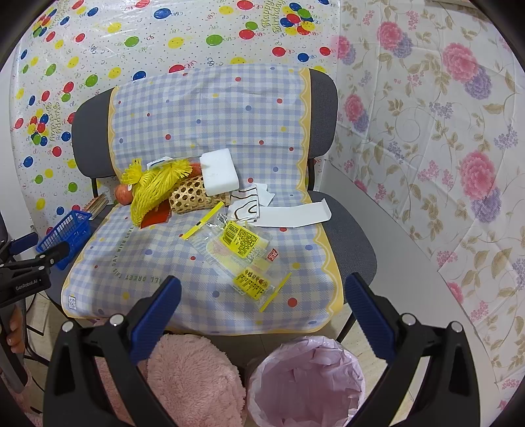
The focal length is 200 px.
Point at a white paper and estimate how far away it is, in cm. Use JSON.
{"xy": [301, 215], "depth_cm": 46.7}
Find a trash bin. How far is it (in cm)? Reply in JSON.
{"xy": [310, 383], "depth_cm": 39.5}
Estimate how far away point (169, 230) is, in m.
0.409
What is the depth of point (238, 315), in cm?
29.5
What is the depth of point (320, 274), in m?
0.334
